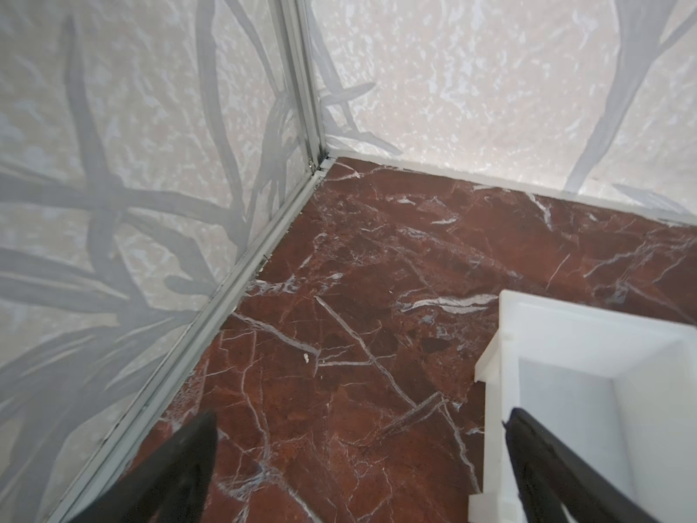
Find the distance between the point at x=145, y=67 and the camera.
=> roughly 259 millimetres
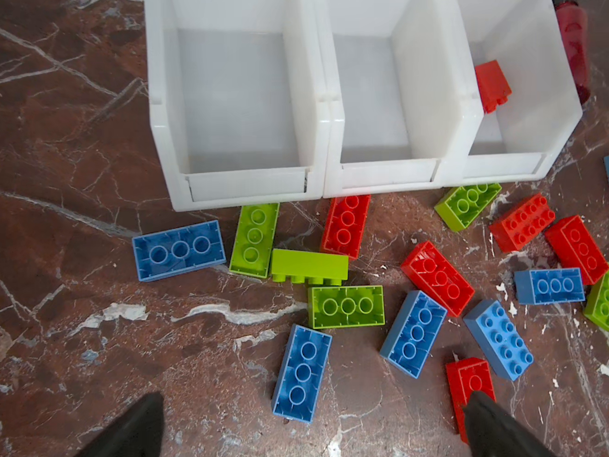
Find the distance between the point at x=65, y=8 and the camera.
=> roughly 286 millimetres
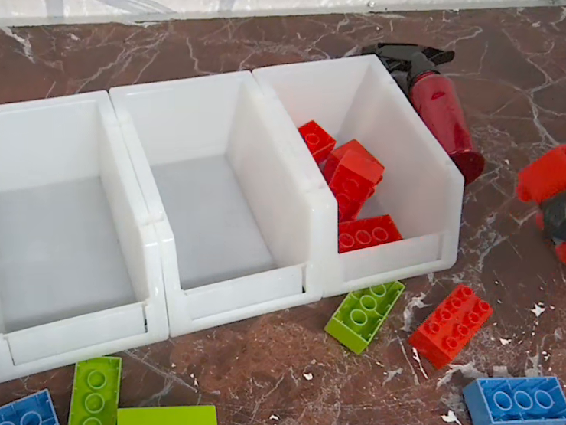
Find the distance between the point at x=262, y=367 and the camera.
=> roughly 379 millimetres
